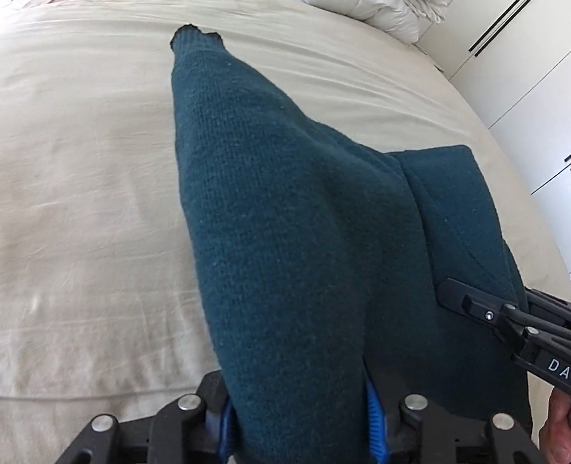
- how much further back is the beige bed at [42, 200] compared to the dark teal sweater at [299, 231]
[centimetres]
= 10.3
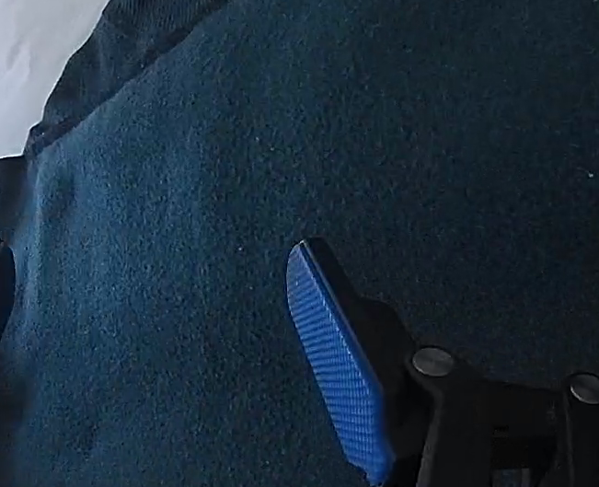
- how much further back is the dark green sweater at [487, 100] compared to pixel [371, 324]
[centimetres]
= 4.8
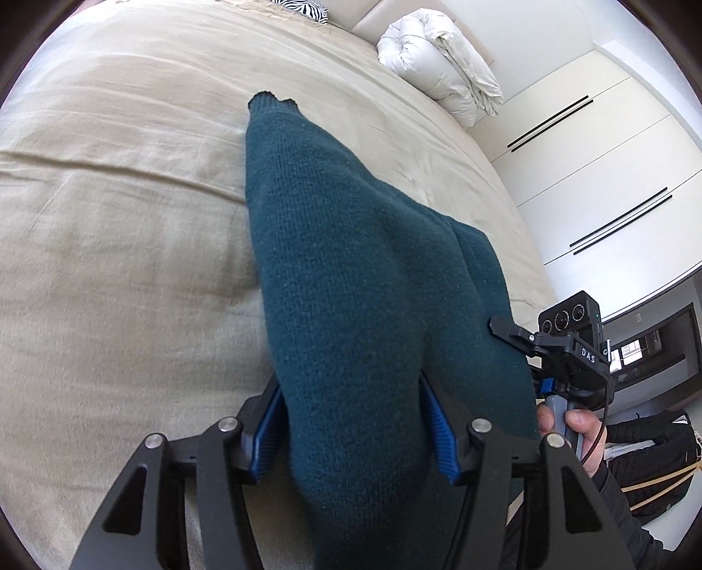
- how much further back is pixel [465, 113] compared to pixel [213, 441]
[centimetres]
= 95.7
